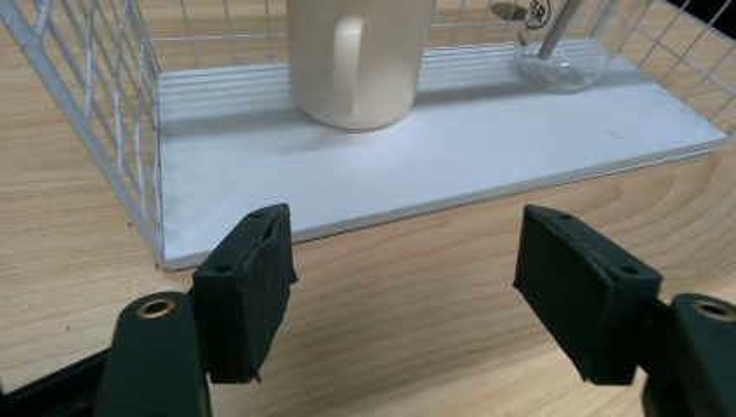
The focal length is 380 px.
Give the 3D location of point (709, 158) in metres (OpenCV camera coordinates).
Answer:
(0.266, -0.039, 0.292)

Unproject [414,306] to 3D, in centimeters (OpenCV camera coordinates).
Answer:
(2.3, 4.9, 18.7)

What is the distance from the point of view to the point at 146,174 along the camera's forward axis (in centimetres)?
21.7

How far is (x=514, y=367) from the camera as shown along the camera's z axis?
0.175 meters

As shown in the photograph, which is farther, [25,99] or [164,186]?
[25,99]

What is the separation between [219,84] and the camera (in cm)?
25.3

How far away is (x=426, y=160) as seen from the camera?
23.0cm

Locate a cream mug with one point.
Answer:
(360,59)

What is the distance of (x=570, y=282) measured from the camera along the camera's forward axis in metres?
0.079

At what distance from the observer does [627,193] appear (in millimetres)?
256

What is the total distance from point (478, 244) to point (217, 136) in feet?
0.540

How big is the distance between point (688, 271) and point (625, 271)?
0.685ft

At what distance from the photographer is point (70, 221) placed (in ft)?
0.636

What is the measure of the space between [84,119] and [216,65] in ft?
0.644

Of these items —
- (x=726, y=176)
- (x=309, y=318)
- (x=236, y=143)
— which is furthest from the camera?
(x=726, y=176)

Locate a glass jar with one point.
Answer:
(559, 47)

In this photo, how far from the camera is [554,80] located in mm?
289

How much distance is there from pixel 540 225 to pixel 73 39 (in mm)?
363

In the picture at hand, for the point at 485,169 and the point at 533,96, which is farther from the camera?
the point at 533,96
